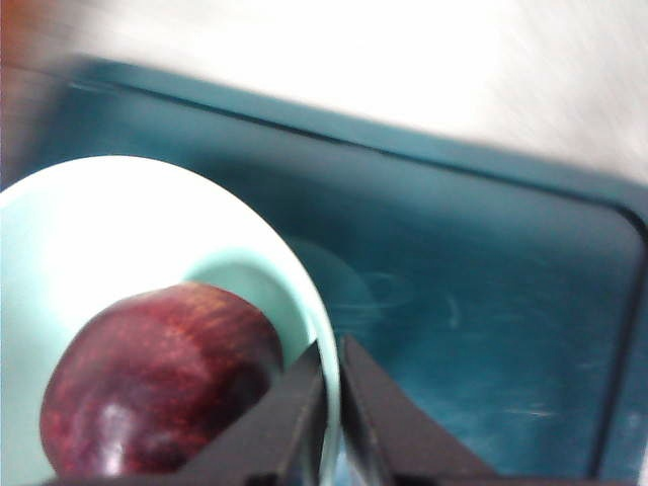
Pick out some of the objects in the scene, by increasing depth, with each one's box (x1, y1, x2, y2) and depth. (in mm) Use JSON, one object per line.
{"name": "dark red fruit", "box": [40, 282, 282, 477], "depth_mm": 106}
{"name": "teal plastic tray", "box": [27, 62, 648, 479], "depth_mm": 169}

